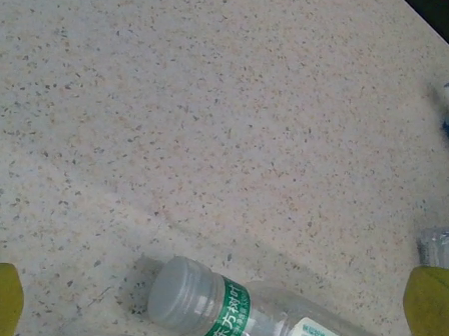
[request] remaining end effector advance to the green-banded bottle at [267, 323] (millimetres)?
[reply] 85 mm
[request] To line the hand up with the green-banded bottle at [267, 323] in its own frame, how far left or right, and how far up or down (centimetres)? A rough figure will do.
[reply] 3 cm right; 12 cm down
